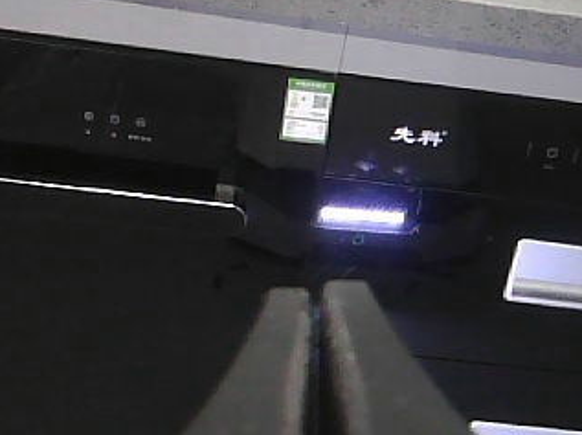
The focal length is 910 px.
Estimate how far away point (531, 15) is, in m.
0.830
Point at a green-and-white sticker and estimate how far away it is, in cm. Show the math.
Position in the image: (307, 96)
Opposite edges: (283, 107), (328, 114)
Span in the image = sqrt((328 - 283)**2 + (114 - 107)**2) = 46 px
Real span ~ 4.4 cm
Depth = focal length * real span / span in the image = 910 * 4.4 / 46 = 87.0 cm
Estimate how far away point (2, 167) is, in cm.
89.1
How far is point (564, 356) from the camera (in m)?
1.005
